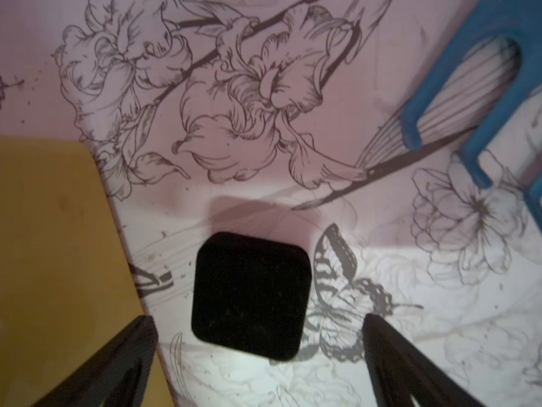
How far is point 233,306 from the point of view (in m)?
0.11

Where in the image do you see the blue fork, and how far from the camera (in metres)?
(501,105), 0.106 metres

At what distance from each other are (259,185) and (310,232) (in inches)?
1.45

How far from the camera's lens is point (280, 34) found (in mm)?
112

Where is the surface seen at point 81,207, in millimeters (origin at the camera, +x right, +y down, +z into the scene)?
(-101, 2, 115)

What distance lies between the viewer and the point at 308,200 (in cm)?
12.5

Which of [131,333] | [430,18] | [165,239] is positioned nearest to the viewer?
[131,333]

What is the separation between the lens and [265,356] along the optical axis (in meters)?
0.12

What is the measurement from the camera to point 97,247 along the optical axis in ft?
0.39

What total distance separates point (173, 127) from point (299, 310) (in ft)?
0.37

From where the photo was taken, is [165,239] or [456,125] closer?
[456,125]

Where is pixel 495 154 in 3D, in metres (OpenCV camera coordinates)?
(0.105, -0.022, 0.113)

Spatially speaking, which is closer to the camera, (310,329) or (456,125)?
(456,125)

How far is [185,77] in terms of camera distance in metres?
0.12

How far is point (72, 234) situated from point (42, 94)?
87mm

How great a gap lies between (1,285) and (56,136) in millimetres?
91

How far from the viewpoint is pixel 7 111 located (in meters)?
0.13

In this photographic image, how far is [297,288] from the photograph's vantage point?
110 mm
